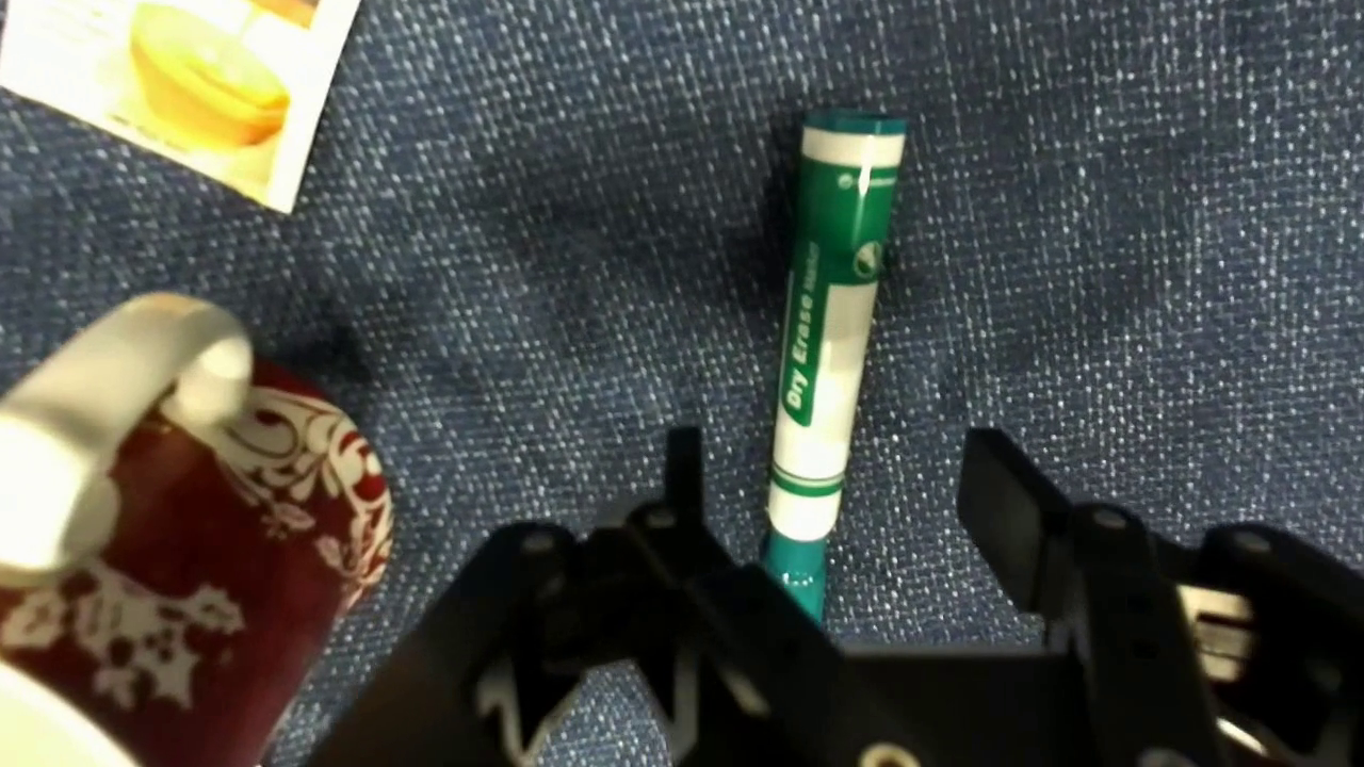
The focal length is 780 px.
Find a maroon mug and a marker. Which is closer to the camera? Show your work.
Maroon mug: at (161, 566), depth ≈ 12.2 cm
Marker: at (837, 341), depth ≈ 16.4 cm
Compare the depths: 12.2 < 16.4
Answer: maroon mug
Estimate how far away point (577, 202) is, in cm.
16.5
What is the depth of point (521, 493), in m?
0.193
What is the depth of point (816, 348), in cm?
16.5
